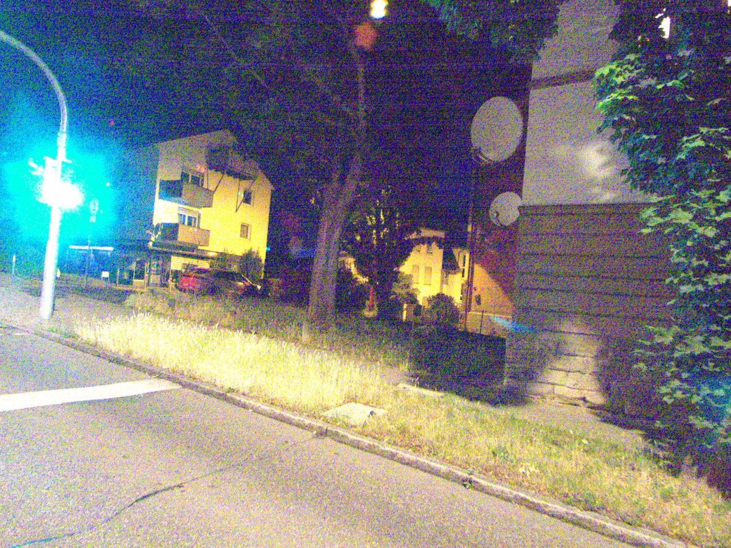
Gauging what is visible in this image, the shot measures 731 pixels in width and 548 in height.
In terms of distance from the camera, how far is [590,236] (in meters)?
6.92

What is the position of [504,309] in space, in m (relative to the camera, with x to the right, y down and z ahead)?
(6.18, 1.54, 20.29)

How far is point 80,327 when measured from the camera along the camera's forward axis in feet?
25.6

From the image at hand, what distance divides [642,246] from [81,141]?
40352 mm

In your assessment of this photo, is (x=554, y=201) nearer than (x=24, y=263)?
Yes

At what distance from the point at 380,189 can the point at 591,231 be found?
7204 mm

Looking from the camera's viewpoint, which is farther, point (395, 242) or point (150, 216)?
point (150, 216)

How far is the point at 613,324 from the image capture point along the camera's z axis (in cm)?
667

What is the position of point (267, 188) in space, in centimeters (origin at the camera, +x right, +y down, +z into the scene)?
(-830, -692, 3801)

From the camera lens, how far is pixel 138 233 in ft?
97.1

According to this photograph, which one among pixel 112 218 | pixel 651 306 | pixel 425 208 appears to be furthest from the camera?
pixel 112 218

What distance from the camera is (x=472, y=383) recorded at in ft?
25.6

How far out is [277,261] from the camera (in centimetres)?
5327

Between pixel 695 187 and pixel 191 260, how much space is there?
3167 centimetres

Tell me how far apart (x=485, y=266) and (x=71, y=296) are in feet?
55.6

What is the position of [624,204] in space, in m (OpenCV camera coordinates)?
(3.78, -0.97, 6.72)

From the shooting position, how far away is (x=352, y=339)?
10611 mm

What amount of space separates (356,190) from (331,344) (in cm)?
400

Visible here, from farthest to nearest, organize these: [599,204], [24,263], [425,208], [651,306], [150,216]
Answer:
[150,216] > [24,263] > [425,208] > [599,204] > [651,306]

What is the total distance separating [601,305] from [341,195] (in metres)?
6.96

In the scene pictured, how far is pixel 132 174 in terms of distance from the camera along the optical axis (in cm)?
3045

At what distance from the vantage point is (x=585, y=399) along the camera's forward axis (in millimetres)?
6752

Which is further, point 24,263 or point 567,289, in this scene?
point 24,263
